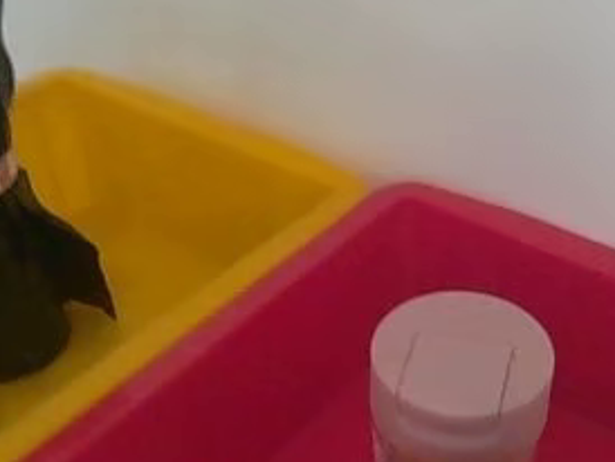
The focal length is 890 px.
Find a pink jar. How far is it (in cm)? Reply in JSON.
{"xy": [461, 386], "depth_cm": 22.6}
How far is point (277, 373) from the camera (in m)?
0.289
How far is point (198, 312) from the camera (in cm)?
26.7
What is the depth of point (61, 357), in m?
0.347
